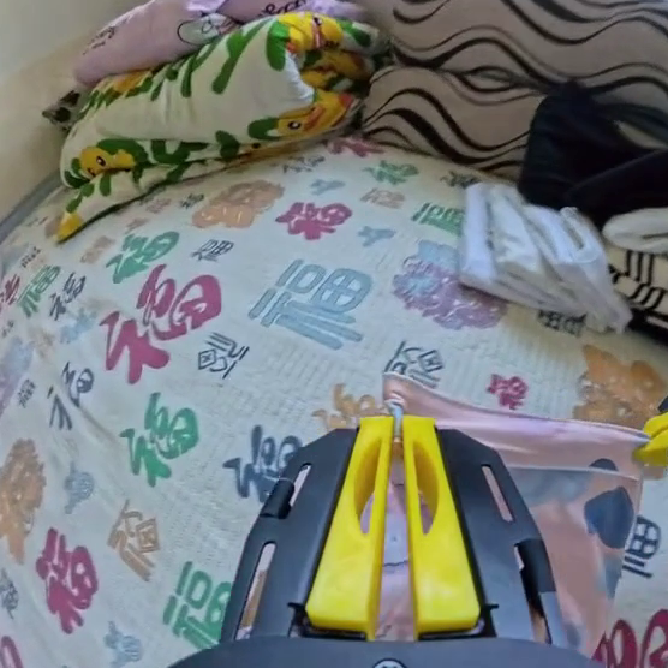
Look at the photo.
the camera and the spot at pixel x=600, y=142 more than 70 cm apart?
no

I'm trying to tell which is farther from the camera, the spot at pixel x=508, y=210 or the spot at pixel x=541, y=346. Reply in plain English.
It would be the spot at pixel x=508, y=210.

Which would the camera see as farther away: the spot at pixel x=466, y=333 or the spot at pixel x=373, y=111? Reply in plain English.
The more distant is the spot at pixel x=373, y=111.

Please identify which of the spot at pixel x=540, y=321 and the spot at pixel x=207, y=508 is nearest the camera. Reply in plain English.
The spot at pixel x=207, y=508 is closer to the camera.

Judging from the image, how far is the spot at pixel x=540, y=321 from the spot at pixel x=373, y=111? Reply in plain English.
About 68.7 cm.

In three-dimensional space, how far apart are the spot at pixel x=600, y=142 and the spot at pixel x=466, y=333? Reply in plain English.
approx 38.9 cm

